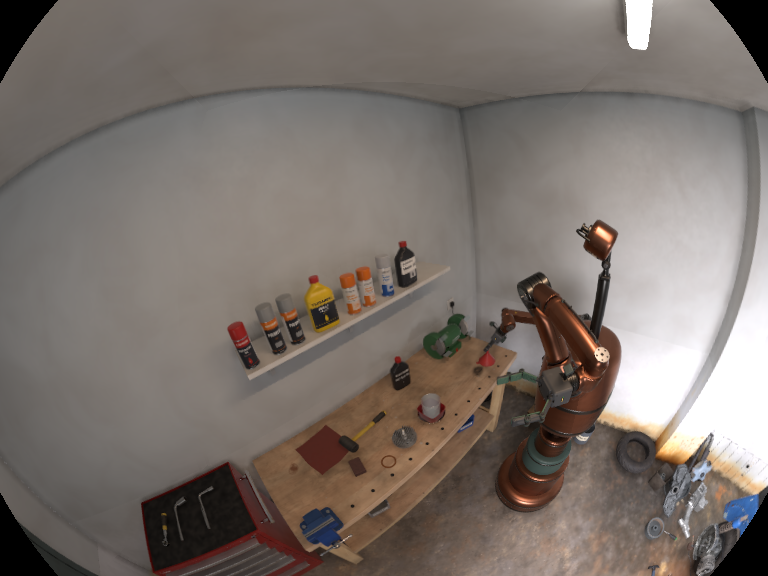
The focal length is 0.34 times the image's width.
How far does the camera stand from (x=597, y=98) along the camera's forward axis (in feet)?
3.00

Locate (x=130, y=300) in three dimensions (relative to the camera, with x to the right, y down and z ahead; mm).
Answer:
(-954, 47, 657)

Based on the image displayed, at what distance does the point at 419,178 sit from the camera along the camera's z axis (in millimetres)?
1533

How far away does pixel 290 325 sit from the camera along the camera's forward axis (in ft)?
3.08

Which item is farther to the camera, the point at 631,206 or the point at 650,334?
the point at 650,334

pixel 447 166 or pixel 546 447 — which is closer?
pixel 546 447

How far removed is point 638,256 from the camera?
1.11 meters

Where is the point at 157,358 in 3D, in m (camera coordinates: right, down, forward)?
(-0.918, 0.286, 0.755)

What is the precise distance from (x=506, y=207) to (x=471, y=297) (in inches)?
33.68

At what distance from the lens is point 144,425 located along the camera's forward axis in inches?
27.70

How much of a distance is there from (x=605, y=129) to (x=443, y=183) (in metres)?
1.21

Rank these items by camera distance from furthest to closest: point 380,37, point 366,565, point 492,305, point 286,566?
1. point 492,305
2. point 366,565
3. point 286,566
4. point 380,37

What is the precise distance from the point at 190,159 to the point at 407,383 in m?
1.61

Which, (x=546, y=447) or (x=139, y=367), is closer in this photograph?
(x=139, y=367)

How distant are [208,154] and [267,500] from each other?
1873mm

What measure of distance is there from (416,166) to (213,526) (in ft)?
7.32

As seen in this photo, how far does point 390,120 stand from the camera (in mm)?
1290

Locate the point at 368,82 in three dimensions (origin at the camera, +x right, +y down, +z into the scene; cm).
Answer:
(-7.7, -101.9, 102.1)

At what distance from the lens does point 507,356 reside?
1607mm

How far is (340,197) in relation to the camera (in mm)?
1205

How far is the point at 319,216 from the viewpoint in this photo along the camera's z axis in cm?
115.5

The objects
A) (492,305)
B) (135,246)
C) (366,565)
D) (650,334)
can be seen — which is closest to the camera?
(135,246)

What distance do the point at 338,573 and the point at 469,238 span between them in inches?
107.65
